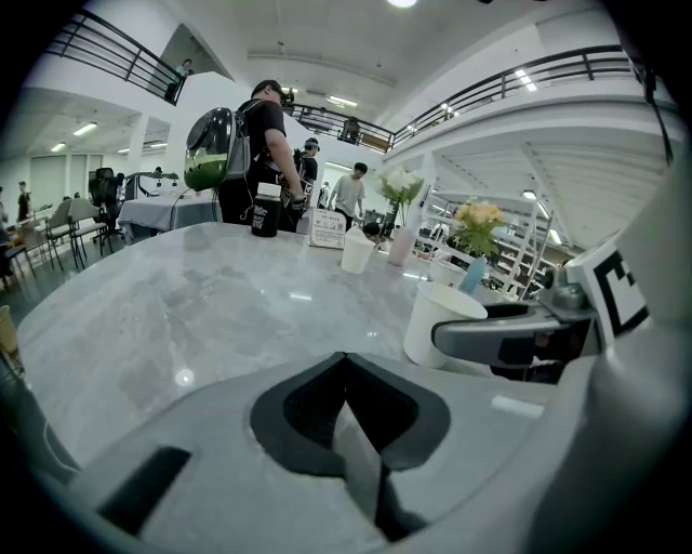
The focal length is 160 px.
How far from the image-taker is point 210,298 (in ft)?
0.554

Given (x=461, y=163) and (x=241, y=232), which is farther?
(x=461, y=163)

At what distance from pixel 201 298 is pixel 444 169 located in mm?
4307

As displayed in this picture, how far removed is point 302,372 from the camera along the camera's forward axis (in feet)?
0.231

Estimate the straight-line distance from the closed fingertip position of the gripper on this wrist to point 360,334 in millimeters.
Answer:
81

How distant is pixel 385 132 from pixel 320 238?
5528mm

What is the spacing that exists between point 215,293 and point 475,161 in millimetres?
4050

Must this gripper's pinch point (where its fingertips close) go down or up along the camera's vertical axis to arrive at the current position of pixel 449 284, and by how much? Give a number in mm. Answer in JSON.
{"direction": "up", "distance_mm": 32}

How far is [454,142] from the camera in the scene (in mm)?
1838

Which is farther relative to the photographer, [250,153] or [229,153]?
[250,153]

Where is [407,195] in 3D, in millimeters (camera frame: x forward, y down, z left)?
(430, -224, -174)

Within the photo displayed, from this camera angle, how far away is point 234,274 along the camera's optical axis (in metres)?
0.234

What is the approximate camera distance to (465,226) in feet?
1.467

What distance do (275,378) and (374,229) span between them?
204.4cm

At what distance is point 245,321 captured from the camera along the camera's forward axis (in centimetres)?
15.7

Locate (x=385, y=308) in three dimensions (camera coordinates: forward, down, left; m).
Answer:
(0.257, 0.059, -0.062)

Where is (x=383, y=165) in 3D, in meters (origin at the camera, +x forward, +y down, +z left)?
(4.322, -3.236, -1.091)

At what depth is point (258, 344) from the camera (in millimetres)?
137

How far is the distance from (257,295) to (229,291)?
0.040 meters

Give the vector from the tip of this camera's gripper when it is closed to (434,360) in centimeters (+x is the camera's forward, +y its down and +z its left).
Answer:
(2.6, 3.2, -7.6)

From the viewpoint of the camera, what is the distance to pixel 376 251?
644 mm

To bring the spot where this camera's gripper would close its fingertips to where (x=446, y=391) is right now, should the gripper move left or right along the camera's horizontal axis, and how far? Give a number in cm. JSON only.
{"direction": "right", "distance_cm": 3.3}

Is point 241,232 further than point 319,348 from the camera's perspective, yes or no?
Yes

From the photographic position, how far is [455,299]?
169 mm

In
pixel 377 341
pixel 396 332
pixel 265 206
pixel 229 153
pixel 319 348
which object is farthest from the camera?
pixel 229 153

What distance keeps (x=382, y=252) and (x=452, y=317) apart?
0.543m

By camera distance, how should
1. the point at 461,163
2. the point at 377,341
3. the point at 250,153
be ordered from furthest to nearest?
the point at 461,163 → the point at 250,153 → the point at 377,341
